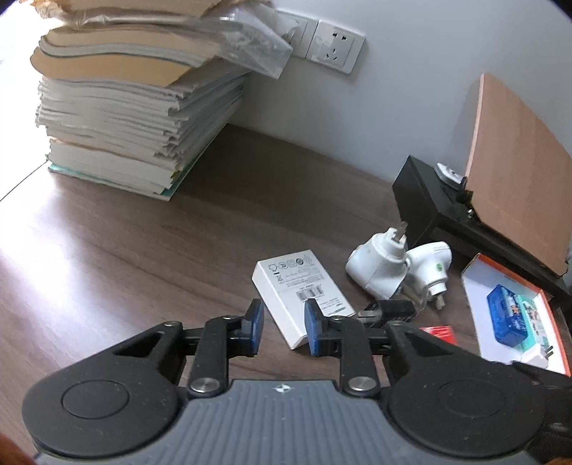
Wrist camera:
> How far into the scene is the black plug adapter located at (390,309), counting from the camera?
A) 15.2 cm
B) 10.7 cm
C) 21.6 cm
C
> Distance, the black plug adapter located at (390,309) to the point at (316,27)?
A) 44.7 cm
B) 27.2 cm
A
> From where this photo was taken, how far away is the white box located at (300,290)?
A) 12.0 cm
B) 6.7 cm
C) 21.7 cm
C
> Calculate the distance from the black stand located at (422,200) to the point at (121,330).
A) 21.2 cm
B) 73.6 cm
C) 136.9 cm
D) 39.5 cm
D
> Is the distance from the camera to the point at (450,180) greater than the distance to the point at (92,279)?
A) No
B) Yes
B
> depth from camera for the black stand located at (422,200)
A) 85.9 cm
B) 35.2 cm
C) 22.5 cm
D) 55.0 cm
B
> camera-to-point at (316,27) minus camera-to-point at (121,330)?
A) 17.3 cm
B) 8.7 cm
A
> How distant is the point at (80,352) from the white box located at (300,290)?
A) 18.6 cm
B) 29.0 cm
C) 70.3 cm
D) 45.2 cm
A
